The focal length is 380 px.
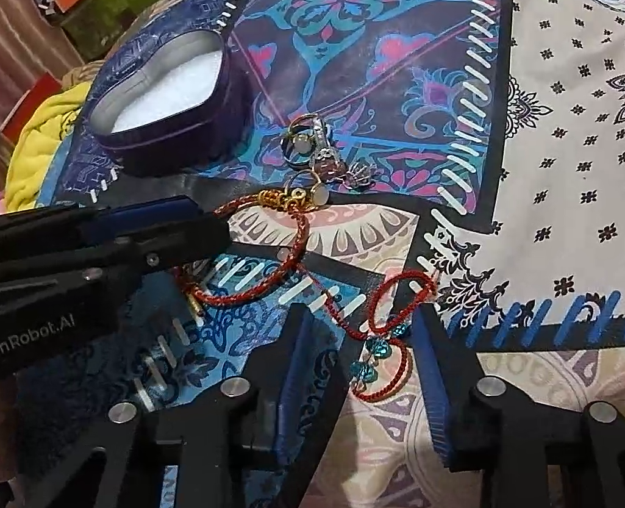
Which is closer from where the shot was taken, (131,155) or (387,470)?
(387,470)

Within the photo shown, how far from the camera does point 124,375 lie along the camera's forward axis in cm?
13.6

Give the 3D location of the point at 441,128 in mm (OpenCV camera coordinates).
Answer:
(61, -60, 165)

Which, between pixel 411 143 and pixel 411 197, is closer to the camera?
pixel 411 197

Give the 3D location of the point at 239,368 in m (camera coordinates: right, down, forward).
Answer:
(-0.025, 0.039, 0.124)

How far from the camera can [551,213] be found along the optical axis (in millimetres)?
111

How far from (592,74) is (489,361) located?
6.08 inches

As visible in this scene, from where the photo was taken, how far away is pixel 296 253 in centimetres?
14.4

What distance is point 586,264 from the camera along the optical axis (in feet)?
0.282

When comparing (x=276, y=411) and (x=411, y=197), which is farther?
(x=411, y=197)

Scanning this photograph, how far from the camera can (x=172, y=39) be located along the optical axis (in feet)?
0.717

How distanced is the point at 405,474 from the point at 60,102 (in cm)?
66.2

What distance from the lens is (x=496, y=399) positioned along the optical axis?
0.227 feet

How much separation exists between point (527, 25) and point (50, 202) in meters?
0.379

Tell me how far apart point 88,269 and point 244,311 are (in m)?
0.058

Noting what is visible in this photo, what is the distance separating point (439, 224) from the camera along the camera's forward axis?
0.454ft

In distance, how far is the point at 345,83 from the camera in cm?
18.9

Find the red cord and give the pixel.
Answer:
(400, 308)
